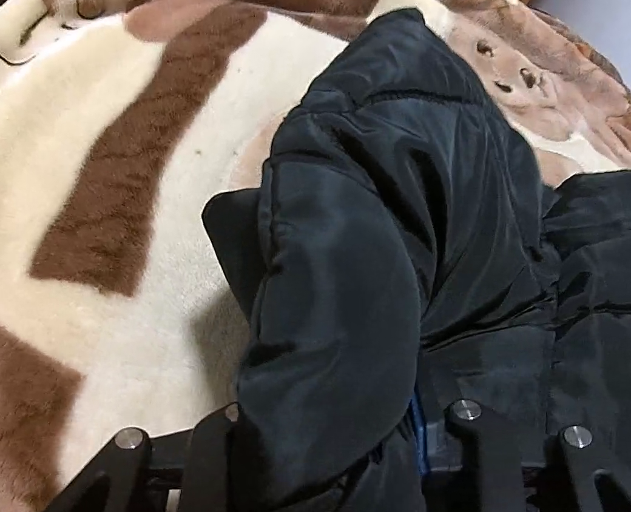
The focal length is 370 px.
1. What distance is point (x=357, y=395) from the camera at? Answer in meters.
0.08 meters
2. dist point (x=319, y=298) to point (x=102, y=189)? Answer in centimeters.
17 centimeters
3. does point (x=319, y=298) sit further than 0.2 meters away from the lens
No
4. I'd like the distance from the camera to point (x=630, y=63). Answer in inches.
45 inches
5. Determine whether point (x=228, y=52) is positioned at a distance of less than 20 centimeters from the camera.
No
